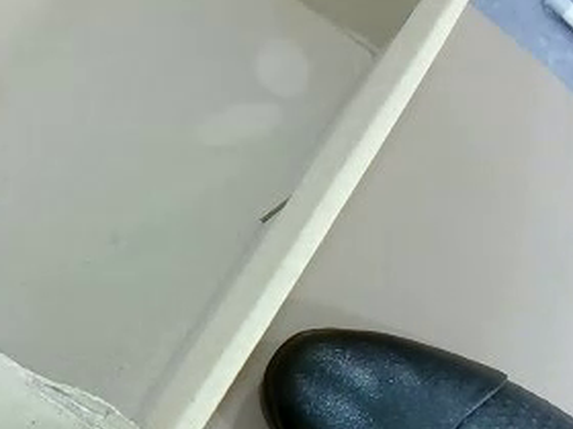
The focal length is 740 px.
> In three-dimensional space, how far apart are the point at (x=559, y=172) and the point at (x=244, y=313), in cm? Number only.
24
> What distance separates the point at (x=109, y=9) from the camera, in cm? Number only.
30
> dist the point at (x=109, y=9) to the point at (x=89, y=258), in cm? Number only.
11
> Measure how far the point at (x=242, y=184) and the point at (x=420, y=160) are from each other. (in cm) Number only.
8
